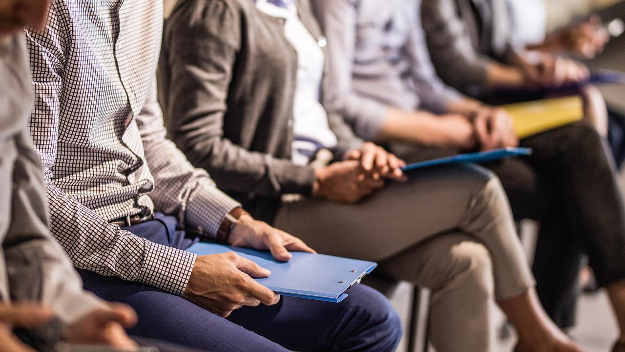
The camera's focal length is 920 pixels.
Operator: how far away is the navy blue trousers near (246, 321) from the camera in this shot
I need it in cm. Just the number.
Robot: 150.2
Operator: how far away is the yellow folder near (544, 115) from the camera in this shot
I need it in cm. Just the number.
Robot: 230.9
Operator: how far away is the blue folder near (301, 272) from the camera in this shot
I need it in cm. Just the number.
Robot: 144.5
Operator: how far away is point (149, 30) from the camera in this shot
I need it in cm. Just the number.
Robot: 153.9
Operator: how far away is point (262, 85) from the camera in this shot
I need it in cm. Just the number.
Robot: 175.2
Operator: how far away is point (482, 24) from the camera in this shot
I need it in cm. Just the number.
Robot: 294.1
